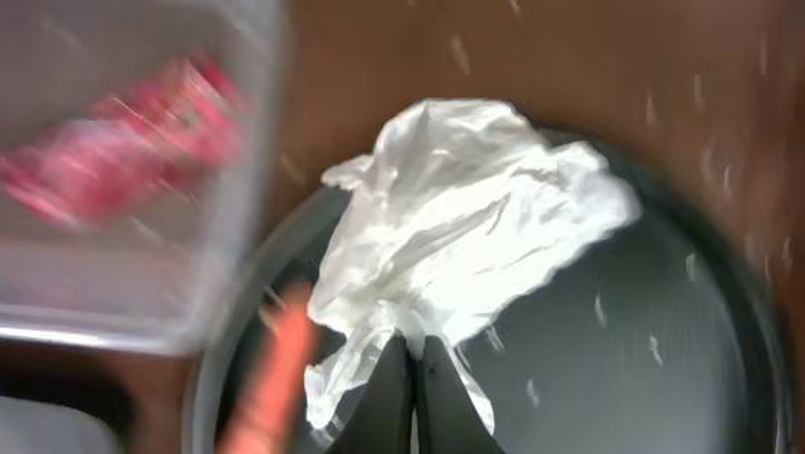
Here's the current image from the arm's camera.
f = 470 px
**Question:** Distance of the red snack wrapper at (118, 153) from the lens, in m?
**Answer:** About 0.265 m from the camera.

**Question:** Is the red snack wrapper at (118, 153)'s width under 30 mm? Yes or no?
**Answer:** no

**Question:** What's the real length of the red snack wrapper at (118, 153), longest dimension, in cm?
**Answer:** Best guess, 13.9 cm.

